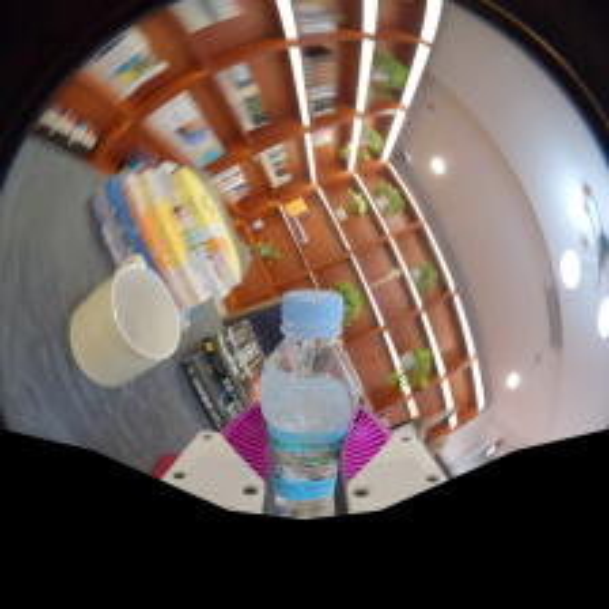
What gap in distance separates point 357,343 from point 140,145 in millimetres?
2483

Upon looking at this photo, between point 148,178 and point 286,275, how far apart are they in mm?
2203

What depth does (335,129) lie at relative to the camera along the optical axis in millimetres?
1697

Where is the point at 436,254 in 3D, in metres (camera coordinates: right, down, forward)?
(1.354, -0.510, 2.168)

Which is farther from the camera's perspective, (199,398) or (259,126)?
(259,126)

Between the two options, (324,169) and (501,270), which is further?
(324,169)

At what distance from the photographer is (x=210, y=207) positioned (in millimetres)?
327

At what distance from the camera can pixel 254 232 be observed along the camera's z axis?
2.440m

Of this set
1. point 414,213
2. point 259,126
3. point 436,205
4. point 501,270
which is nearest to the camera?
point 259,126

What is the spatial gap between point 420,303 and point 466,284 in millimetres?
597

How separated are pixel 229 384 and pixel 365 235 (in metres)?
2.317

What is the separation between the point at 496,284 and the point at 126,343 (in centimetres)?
241.6

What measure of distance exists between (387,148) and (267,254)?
1700 millimetres

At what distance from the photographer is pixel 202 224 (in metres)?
0.298

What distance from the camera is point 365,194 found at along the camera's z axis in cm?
222.0

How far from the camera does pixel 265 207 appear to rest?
227.6 cm

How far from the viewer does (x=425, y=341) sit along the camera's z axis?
2308 millimetres

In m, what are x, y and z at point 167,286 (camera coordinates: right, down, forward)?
(-0.180, -0.021, 0.270)

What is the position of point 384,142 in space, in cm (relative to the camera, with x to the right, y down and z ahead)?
(81.7, -166.7, 194.5)

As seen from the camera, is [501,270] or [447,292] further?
[447,292]

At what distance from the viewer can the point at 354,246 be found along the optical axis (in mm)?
2365

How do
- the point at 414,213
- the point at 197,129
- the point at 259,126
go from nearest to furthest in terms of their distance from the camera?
the point at 197,129 < the point at 259,126 < the point at 414,213

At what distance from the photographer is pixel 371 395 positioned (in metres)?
2.345
